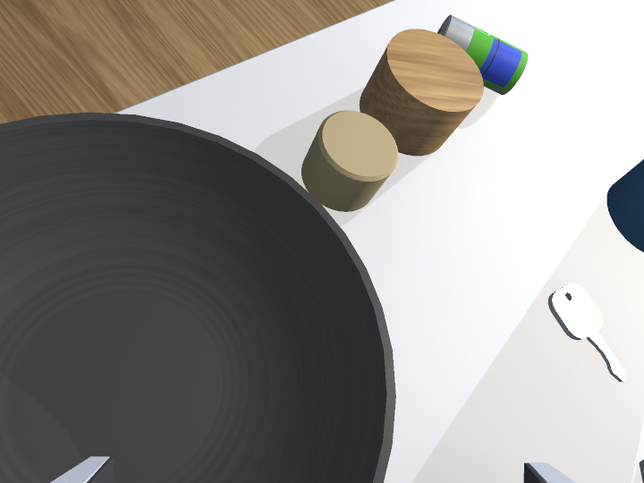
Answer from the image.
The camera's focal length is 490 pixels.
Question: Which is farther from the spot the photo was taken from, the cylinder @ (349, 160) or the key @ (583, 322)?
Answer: the key

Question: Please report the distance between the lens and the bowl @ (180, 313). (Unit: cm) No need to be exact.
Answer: 18 cm

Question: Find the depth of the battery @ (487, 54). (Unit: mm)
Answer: 270 mm

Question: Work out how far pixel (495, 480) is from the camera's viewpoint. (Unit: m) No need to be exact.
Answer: 0.19 m

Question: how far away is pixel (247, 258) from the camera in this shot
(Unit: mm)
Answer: 180 mm

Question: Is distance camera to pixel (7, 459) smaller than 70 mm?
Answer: no

